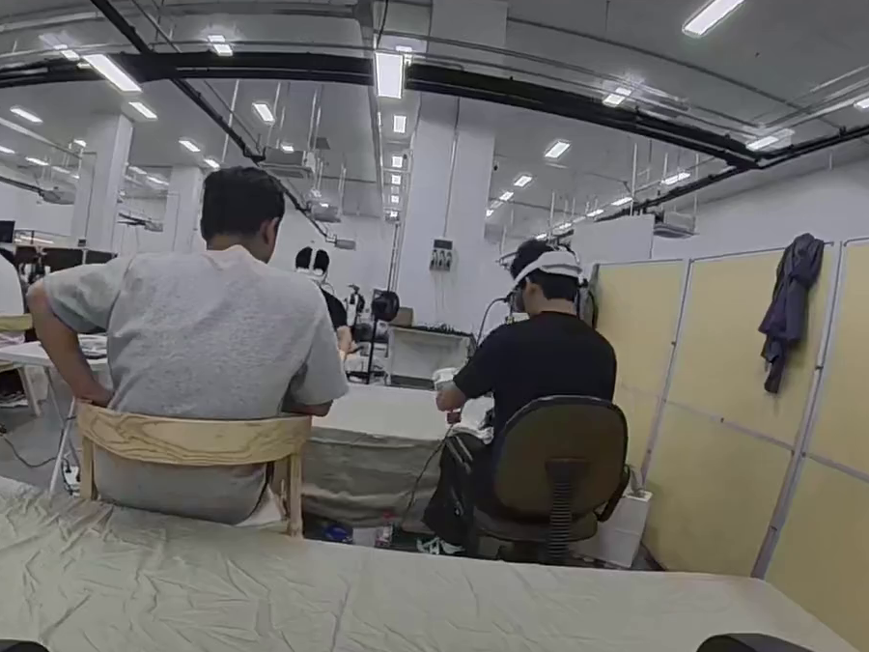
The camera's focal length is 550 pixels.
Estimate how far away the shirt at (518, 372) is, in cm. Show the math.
Physical size ≈ 46.1 cm
Opposite edges: (461, 389), (611, 345)
Size in the image = √((611 − 461)² + (389 − 345)²) = 156 px
Distance = focal length × physical size ÷ size in the image = 550 × 46.1 ÷ 156 = 162.5 cm
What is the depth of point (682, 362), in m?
2.213
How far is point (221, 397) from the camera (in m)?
1.052
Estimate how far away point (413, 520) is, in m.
2.102
